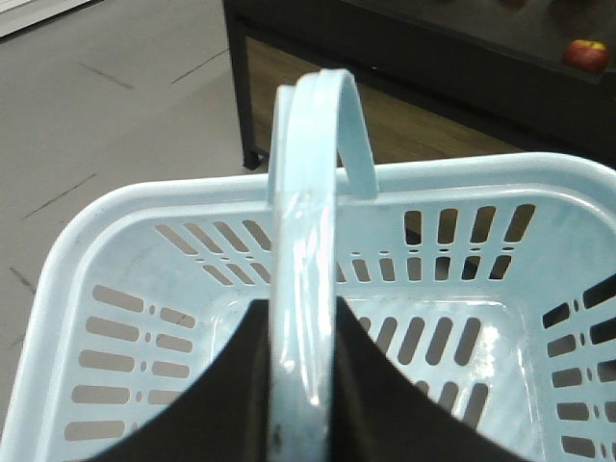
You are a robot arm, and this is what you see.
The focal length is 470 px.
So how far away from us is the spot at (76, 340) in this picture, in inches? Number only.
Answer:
9.6
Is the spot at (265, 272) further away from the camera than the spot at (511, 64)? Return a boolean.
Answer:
false
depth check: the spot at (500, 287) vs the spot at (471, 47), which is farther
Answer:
spot at (471, 47)
